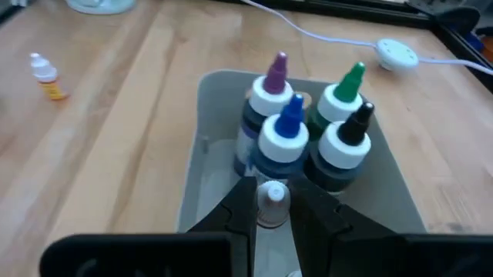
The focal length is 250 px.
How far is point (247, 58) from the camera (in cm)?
35.9
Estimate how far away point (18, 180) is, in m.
0.205
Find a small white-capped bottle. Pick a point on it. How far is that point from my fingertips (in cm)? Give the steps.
Where the fingertips would meet: pixel (271, 182), depth: about 10.9 cm
Small white-capped bottle: pixel (269, 201), depth: about 9.6 cm
Forward = object depth - fingertip depth = 9.6 - 10.9 = -1.3 cm
Right of the fingertips: about -0.2 cm
Down from the fingertips: about 0.5 cm
Straight-line distance = sqrt(forward^2 + right^2 + down^2) = sqrt((-1.3)^2 + (-0.2)^2 + 0.5^2) = 1.4 cm
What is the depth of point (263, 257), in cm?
19.0
